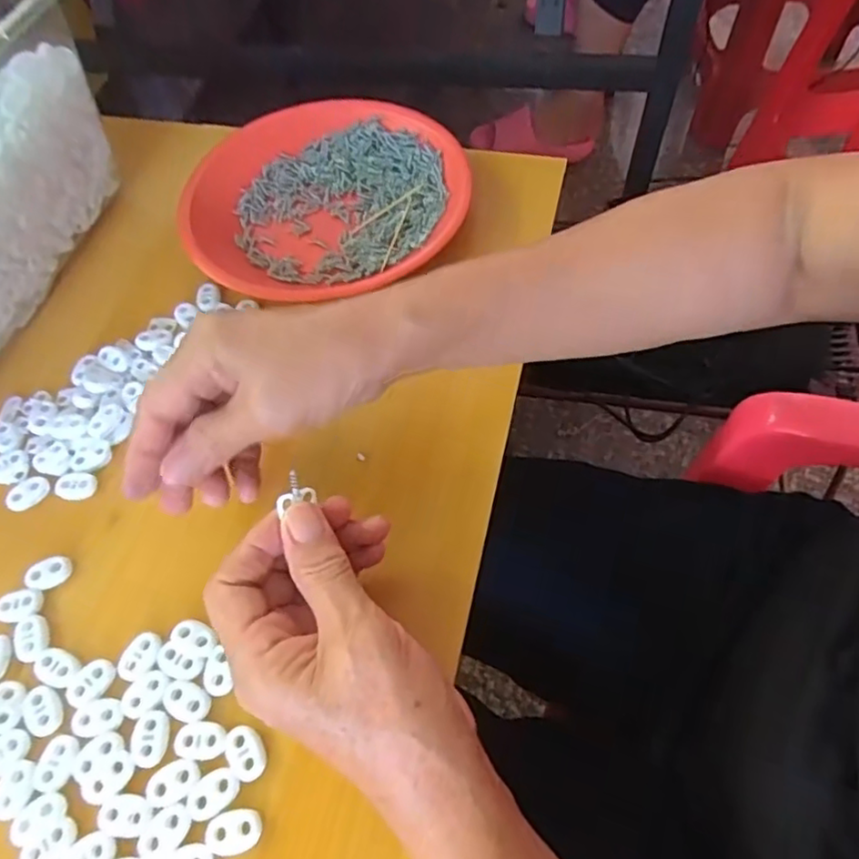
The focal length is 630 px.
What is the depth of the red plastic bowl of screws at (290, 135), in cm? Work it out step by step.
Edge pixels: (178, 229), (472, 179)
Physical span ≈ 21.1 cm
Span in the image = √((472 - 178)² + (229 - 179)²) = 298 px
Depth = focal length · physical span / span in the image = 630 · 21.1 / 298 = 44.6 cm
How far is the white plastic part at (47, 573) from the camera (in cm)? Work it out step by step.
Edge pixels: (23, 582), (72, 565)
Physical span ≈ 2.7 cm
Span in the image = √((72 - 23)² + (582 - 565)²) = 52 px
Depth = focal length · physical span / span in the image = 630 · 2.7 / 52 = 32.7 cm
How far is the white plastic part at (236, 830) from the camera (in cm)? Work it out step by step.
Edge pixels: (205, 832), (262, 832)
Physical span ≈ 2.4 cm
Span in the image = 262 - 205 = 57 px
Depth = focal length · physical span / span in the image = 630 · 2.4 / 57 = 26.5 cm
